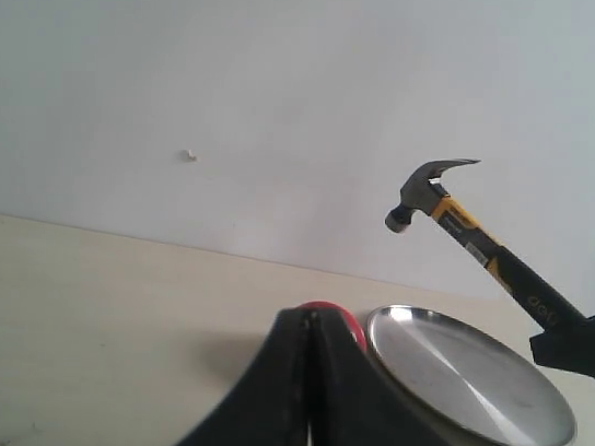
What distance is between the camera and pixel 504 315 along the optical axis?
91.2cm

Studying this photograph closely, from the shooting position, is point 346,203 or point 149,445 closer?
point 149,445

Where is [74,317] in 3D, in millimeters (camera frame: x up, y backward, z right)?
(-89, -520, -210)

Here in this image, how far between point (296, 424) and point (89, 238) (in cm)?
65.1

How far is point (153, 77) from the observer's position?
615 millimetres

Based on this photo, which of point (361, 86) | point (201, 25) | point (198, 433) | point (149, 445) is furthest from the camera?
point (361, 86)

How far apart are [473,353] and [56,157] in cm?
58.4

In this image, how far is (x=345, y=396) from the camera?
0.267 feet

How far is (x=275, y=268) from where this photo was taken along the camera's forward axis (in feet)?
2.551

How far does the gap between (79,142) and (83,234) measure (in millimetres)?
118

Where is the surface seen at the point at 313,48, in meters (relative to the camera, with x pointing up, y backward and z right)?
(0.211, -0.644, 0.019)

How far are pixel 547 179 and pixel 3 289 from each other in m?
0.746

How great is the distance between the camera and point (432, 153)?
759 mm

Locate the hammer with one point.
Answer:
(483, 253)

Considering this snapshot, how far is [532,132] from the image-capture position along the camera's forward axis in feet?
2.568

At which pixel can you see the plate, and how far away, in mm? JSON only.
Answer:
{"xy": [467, 376], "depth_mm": 668}

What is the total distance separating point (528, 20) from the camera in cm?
69.7

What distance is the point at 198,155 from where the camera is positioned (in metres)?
0.675

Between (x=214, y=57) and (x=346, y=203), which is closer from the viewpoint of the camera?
(x=214, y=57)

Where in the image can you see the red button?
[349,323]
